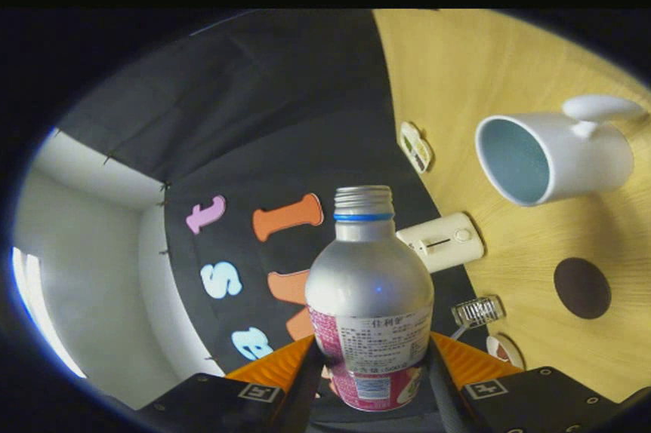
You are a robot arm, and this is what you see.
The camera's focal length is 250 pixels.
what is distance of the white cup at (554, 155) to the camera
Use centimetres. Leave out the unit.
7.5
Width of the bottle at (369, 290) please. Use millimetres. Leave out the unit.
56
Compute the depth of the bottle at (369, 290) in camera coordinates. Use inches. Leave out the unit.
3.7
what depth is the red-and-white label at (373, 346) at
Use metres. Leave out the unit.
0.099
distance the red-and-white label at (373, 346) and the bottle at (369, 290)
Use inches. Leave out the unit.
1.2
